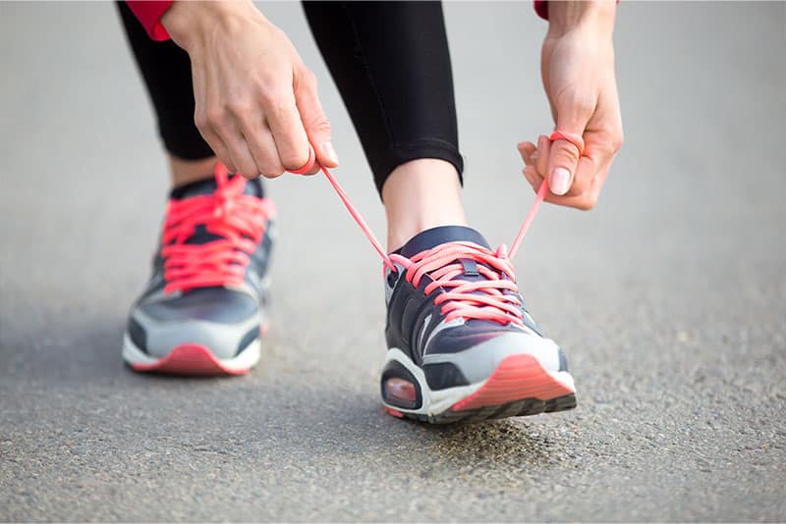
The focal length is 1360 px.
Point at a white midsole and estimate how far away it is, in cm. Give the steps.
Pixel: (446, 394)
Edges: (383, 400), (574, 387)
Apparent size = sqrt((574 - 383)^2 + (400 - 387)^2) = 191 px
True size ≈ 13.9 cm
Distance from the camera = focal length * true size / apparent size = 1360 * 13.9 / 191 = 99.0 cm
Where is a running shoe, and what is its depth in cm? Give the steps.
Pixel: (205, 282)
Edges: (178, 372), (239, 176)
Apparent size = sqrt((239 - 178)^2 + (372 - 176)^2) = 205 px
True size ≈ 19.3 cm
Distance from the camera = focal length * true size / apparent size = 1360 * 19.3 / 205 = 128.0 cm
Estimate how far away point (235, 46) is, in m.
1.01
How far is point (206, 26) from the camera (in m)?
1.02
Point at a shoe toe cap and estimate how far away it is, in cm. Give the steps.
Pixel: (497, 352)
Edges: (423, 359), (561, 349)
Apparent size = sqrt((561 - 423)^2 + (359 - 349)^2) = 138 px
True size ≈ 9.8 cm
Distance from the camera = focal length * true size / apparent size = 1360 * 9.8 / 138 = 96.6 cm
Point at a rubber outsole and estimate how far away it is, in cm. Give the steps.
Pixel: (504, 395)
Edges: (388, 413), (565, 384)
Apparent size = sqrt((565 - 388)^2 + (413 - 384)^2) = 179 px
True size ≈ 12.6 cm
Distance from the camera = focal length * true size / apparent size = 1360 * 12.6 / 179 = 95.7 cm
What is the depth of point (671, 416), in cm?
110.5
